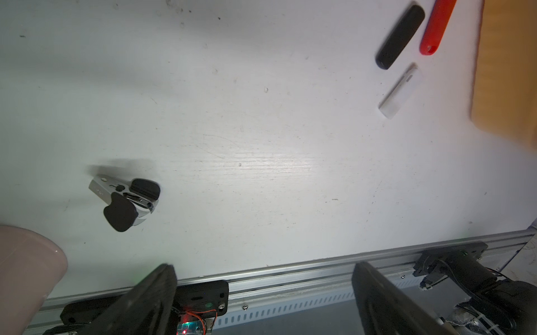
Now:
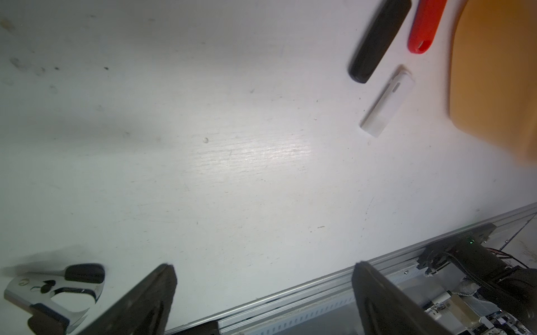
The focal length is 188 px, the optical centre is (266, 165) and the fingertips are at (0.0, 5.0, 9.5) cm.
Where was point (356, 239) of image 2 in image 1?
[362, 223]
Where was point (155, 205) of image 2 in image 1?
[216, 138]
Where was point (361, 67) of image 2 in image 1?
[385, 57]
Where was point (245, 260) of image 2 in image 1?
[267, 217]
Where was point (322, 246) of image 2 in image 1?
[332, 221]
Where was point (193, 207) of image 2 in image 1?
[241, 148]
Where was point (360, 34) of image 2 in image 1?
[387, 32]
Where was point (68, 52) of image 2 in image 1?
[201, 2]
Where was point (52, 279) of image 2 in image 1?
[122, 185]
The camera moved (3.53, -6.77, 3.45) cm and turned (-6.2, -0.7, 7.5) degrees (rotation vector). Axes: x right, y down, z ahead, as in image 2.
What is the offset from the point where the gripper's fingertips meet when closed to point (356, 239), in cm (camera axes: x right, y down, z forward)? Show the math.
Same point in image 1: (362, 223)
Lens distortion: small
Corrected for the turn = (362, 223) rotated by (6.2, 0.7, -7.5) degrees = (368, 189)
Disparity in y = 189 - 239 = -50 px
Pixels from centre = 189 - 165 = 24 px
Depth = (focal length * move down - pixels from centre * move ahead) / disparity = (188 * (-6.77) - 24 * 3.45) / (-50) = (-1272.76 - 82.8) / (-50) = -1355.56 / (-50) = 27.1 cm
Right of the camera ~ 12.9 cm
Down from the camera ~ 9.9 cm
From the fingertips = (right, down, depth) - fingertips = (12.9, 9.9, 27.1) - (0.0, 5.0, 9.5) = (12.9, 4.9, 17.6) cm
Would closing now pinch that exact spot? no
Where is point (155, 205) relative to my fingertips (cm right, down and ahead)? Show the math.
Same point in image 1: (216, 138)
Lens distortion: small
Corrected for the turn = (216, 138) rotated by (6.2, 0.7, -7.5) degrees = (213, 124)
Disparity in y = 124 - 205 = -81 px
Pixels from centre = 124 - 165 = -41 px
Depth = (focal length * move down - pixels from centre * move ahead) / disparity = (188 * (-6.77) - (-41) * 3.45) / (-81) = (-1272.76 - (-141.45)) / (-81) = -1131.31 / (-81) = 14.0 cm
Right of the camera ~ -8.2 cm
Down from the camera ~ 2.8 cm
From the fingertips = (right, down, depth) - fingertips = (-8.2, 2.8, 14.0) - (0.0, 5.0, 9.5) = (-8.2, -2.2, 4.5) cm
Would closing now pinch that exact spot? no
